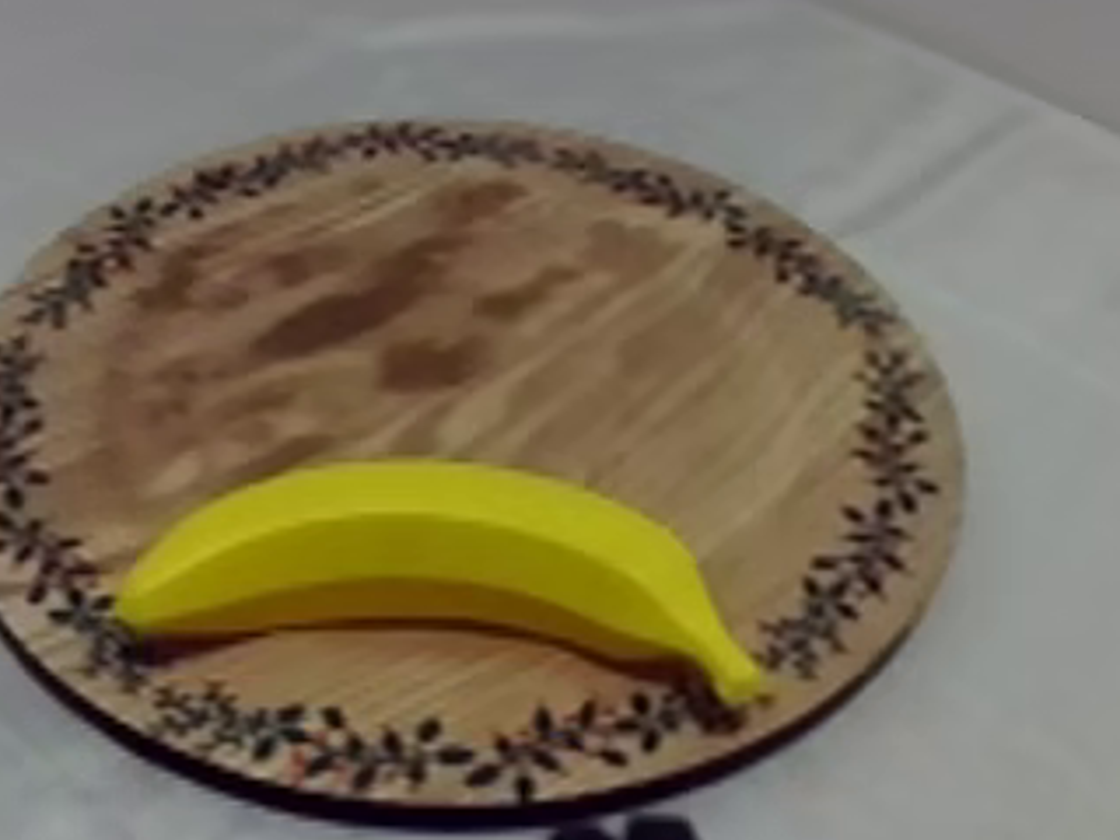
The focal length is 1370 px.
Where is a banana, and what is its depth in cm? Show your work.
Position in the image: (407, 537)
Edges: (166, 532), (708, 597)
Apparent size = √((708 − 166)² + (597 − 532)²) = 546 px
Real size ≈ 12.8 cm
Depth = focal length × real size / apparent size = 1370 × 12.8 / 546 = 32.1 cm
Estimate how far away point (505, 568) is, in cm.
32.0
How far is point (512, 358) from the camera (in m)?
0.415
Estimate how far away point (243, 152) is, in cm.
46.4
